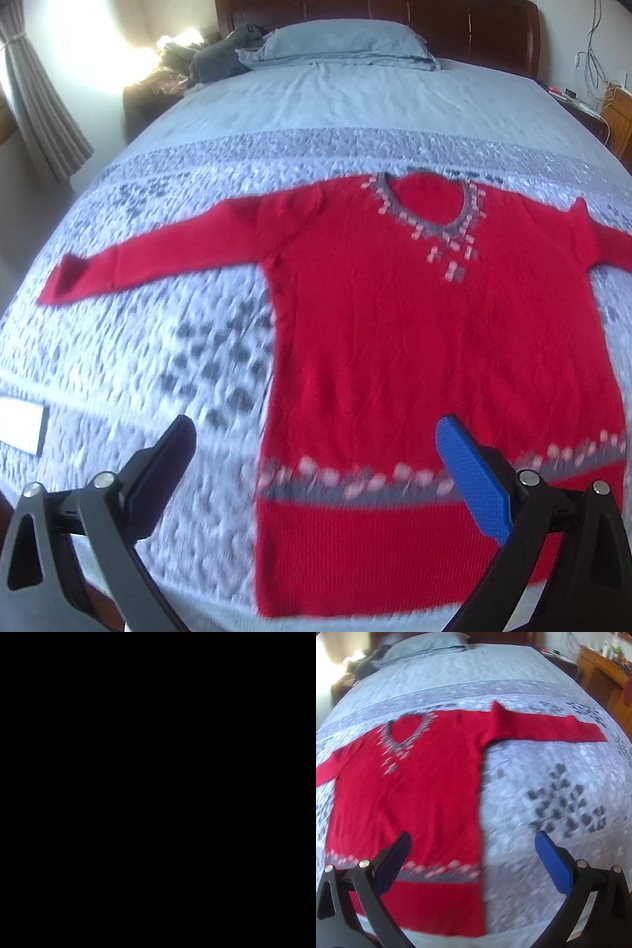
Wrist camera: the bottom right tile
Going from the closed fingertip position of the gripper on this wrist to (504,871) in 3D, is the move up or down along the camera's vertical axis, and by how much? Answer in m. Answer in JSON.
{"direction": "down", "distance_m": 0.092}

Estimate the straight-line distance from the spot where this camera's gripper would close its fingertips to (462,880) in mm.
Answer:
133

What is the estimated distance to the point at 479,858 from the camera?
0.732 feet

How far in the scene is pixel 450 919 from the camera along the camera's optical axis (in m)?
0.176

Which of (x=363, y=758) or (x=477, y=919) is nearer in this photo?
(x=477, y=919)

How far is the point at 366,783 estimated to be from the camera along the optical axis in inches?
12.34

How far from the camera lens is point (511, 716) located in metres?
0.360

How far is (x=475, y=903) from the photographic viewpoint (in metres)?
0.189

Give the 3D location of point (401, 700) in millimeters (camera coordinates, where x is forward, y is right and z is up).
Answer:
(510, -314, 391)

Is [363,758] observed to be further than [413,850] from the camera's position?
Yes

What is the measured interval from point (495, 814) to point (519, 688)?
1.680 ft

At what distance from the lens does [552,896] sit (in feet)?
0.593

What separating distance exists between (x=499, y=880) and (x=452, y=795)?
175mm

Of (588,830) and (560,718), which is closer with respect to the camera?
(588,830)

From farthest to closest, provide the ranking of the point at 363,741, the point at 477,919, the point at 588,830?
the point at 363,741 → the point at 588,830 → the point at 477,919

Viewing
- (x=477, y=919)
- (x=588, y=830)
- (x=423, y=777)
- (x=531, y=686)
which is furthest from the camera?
(x=531, y=686)

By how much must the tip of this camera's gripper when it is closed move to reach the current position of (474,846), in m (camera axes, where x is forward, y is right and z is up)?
(0.104, -0.001, -0.053)

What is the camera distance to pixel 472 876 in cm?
21.1

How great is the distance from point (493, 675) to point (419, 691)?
1.144 ft

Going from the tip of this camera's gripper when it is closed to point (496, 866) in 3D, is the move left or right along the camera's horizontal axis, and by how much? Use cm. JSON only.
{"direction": "right", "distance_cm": 3.6}

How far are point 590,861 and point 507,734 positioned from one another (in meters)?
0.330

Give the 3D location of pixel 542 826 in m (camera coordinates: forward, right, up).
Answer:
(0.241, 0.122, -0.064)

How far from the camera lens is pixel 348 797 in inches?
11.62

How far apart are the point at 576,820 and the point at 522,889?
0.538 ft

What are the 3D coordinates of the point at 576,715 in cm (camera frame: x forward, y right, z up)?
(38.3, 35.5, 25.9)

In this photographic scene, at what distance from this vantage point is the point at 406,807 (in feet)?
0.912

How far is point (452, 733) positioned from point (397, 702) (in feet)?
1.258
